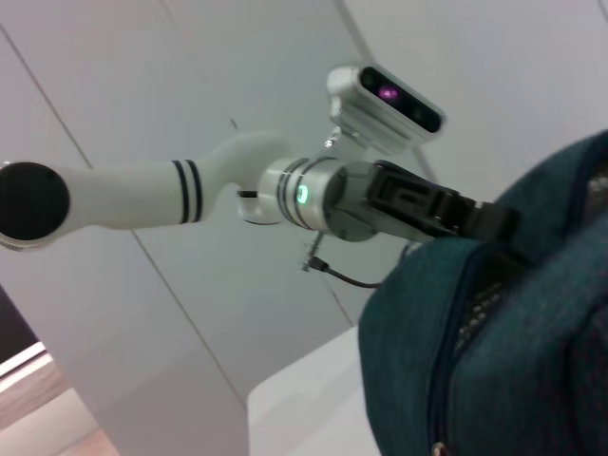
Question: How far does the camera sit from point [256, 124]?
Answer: Close to 1.42 meters.

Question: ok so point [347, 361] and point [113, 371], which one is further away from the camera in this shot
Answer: Point [113, 371].

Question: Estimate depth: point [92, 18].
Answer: The depth is 1.33 meters.

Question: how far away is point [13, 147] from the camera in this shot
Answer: I'd estimate 1.38 meters.

